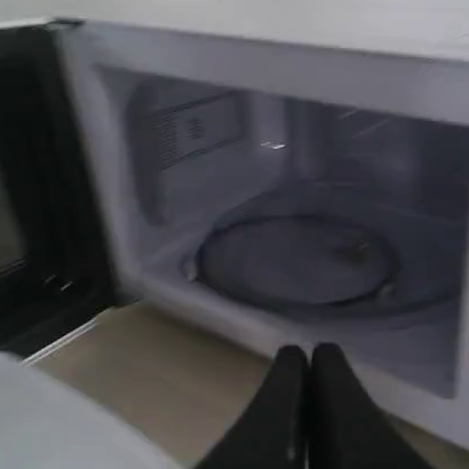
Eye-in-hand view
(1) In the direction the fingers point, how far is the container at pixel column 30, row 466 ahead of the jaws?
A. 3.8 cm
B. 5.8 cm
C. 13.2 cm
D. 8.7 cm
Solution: C
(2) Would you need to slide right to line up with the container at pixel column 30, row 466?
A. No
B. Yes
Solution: A
